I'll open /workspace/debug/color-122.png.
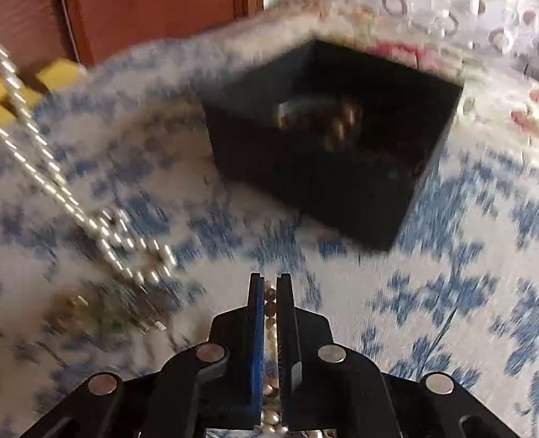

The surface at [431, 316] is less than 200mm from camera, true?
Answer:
yes
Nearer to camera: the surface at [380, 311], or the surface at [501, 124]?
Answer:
the surface at [380, 311]
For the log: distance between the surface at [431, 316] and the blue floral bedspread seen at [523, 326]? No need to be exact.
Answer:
approx. 60mm
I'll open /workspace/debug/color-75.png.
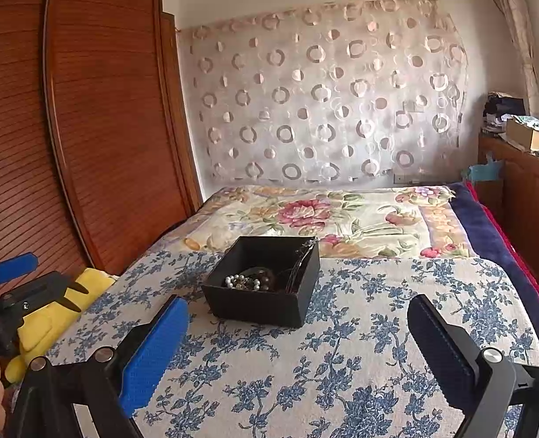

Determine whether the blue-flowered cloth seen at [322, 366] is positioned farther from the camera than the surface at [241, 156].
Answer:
no
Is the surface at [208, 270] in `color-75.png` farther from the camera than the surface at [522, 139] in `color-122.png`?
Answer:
no
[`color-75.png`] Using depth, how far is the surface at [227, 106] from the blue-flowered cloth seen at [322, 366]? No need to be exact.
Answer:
approx. 2255mm
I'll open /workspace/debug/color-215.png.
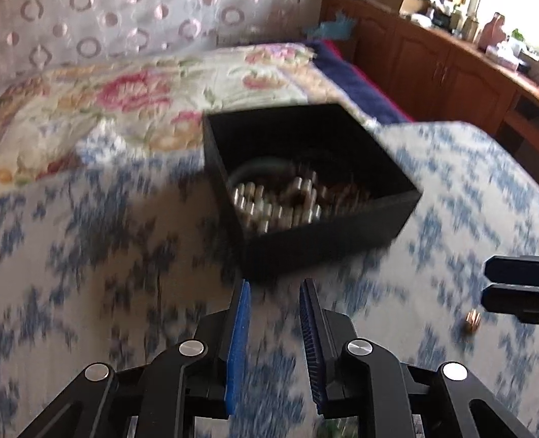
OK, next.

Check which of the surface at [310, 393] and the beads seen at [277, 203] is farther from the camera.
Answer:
the beads seen at [277, 203]
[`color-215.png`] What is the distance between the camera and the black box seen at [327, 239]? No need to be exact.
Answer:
approx. 191mm
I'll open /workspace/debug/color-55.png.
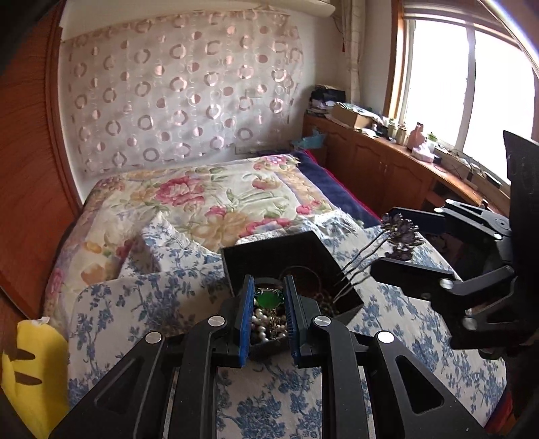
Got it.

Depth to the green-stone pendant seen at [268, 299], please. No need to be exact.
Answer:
approx. 120mm
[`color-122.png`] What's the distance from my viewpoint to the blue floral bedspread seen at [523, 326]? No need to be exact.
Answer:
approx. 147mm
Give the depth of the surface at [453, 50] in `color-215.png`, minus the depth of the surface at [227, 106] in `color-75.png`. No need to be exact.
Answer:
-1056mm
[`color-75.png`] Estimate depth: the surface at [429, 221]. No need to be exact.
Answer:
approx. 1005mm
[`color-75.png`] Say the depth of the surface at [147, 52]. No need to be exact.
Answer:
approx. 1097mm
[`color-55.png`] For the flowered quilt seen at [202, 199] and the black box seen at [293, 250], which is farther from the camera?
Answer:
the flowered quilt
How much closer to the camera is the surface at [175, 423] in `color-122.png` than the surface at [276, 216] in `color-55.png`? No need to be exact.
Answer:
800mm
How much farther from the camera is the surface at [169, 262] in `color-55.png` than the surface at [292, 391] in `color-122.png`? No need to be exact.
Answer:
483mm
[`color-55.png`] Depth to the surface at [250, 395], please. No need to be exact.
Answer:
approx. 164mm
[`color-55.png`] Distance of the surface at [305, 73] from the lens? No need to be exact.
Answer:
approx. 1674mm
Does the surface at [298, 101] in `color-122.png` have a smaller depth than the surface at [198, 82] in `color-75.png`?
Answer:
yes
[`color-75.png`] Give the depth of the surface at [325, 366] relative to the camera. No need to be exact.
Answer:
approx. 252mm
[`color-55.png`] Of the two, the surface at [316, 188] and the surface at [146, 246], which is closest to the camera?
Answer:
the surface at [146, 246]
